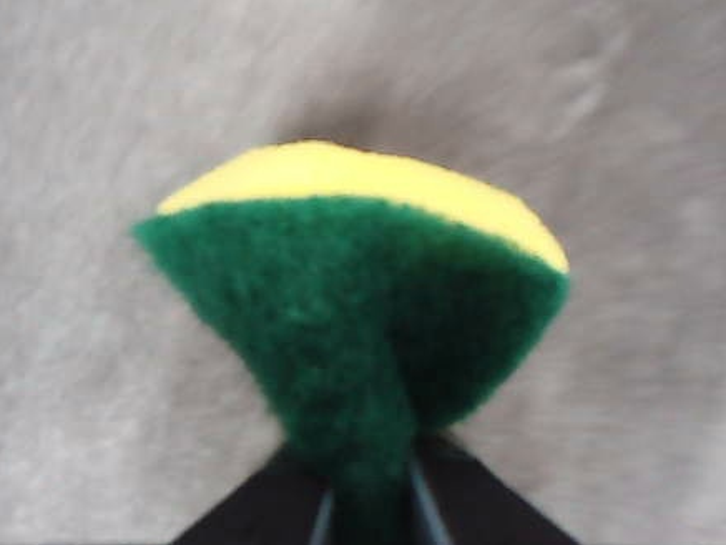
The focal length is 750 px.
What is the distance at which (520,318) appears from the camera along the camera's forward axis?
11.0 centimetres

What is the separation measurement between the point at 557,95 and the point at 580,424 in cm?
6.7

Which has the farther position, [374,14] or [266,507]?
[374,14]

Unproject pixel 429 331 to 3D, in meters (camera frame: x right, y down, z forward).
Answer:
(0.009, 0.008, 0.105)

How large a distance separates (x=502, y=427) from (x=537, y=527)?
6.7cm

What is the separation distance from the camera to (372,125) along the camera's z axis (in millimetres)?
145

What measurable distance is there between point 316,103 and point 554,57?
0.158 ft

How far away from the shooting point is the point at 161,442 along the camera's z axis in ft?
0.484

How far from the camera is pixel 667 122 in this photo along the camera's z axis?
5.95 inches

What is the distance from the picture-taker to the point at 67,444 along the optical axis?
147mm

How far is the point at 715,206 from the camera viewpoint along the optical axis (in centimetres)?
15.3

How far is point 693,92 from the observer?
0.151m

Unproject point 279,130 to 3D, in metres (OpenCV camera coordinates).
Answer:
(-0.016, -0.028, 0.145)

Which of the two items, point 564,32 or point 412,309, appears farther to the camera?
point 564,32

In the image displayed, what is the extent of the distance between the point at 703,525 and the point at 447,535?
98 millimetres

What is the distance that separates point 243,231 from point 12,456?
0.263 feet

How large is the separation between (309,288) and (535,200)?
0.068 metres

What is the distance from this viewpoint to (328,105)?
0.145 m

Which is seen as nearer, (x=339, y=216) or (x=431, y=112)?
(x=339, y=216)

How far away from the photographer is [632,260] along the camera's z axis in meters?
0.152

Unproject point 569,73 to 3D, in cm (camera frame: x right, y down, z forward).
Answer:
(4.1, -4.0, 14.9)
